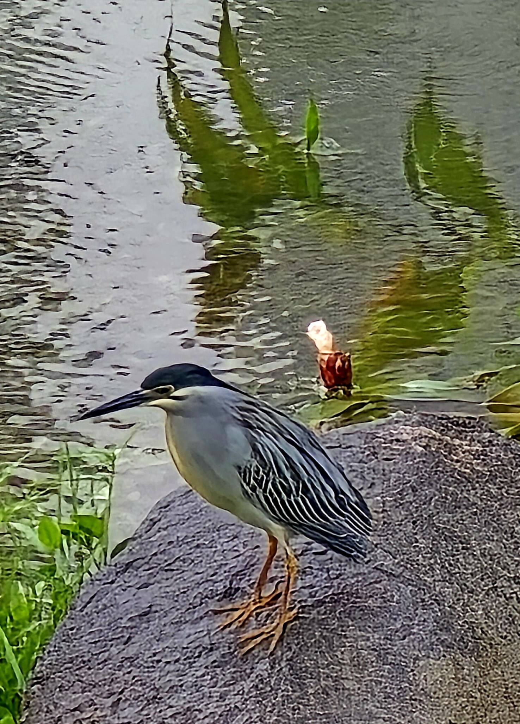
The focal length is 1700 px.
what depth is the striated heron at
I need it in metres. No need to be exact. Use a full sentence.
Measured from the camera, the striated heron is 1.5 meters away.
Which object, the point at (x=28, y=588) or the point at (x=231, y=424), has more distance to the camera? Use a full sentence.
Comparing the point at (x=231, y=424) and the point at (x=28, y=588), the more distant object is the point at (x=28, y=588).
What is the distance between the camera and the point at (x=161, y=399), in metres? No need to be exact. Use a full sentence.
The depth of the point at (x=161, y=399) is 1.5 meters.
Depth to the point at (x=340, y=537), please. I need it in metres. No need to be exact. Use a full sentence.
The range from the camera to the point at (x=340, y=537) is 1.6 meters.
